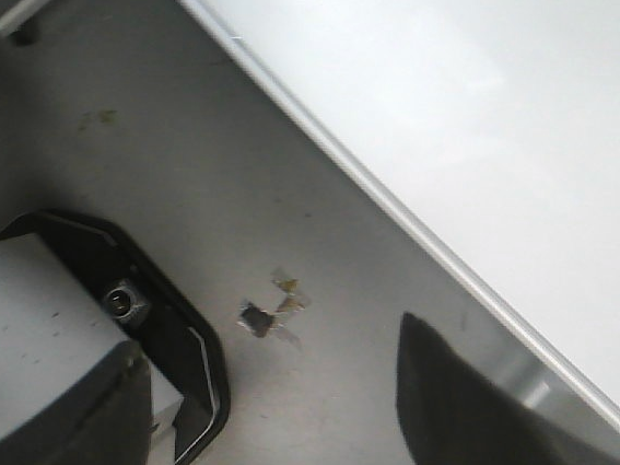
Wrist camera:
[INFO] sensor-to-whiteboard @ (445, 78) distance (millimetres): 334
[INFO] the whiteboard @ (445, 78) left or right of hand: right
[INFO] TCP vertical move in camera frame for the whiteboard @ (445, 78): up
